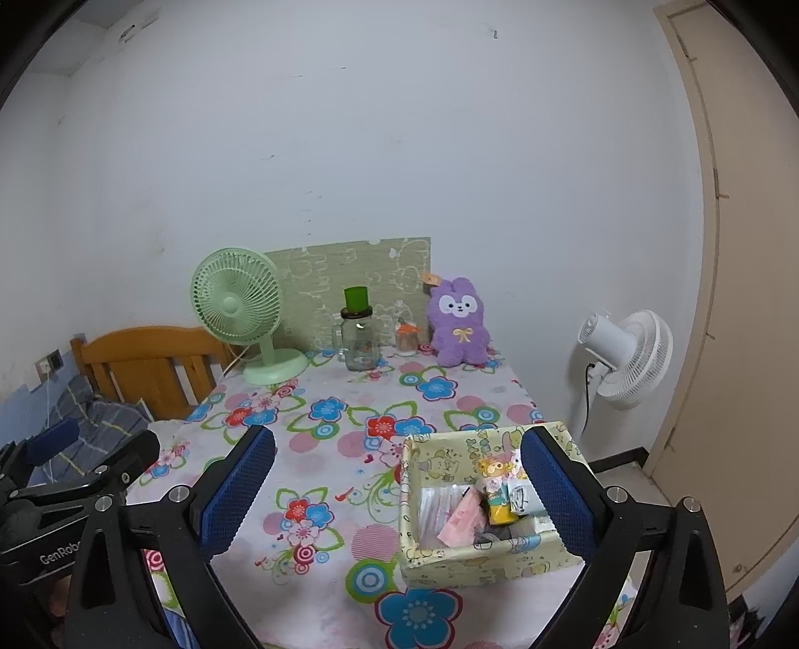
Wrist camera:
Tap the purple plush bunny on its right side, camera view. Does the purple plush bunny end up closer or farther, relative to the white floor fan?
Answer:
farther
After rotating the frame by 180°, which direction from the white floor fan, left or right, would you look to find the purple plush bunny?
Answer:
right
